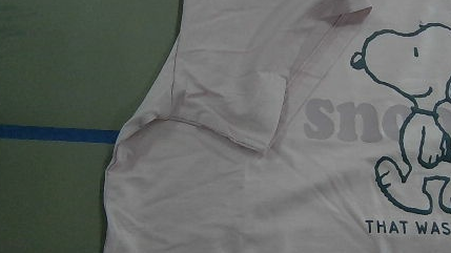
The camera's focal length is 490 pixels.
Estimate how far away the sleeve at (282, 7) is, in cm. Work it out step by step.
Physical size ≈ 16.0 cm
Edges: (183, 5), (367, 9)
Size in the image = √((367 - 183)² + (9 - 5)²) = 184 px
Distance from the camera = focal length × physical size / size in the image = 490 × 16.0 / 184 = 42.6 cm
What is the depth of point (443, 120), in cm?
42.3
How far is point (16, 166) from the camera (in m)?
0.350
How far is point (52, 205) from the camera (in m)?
0.349
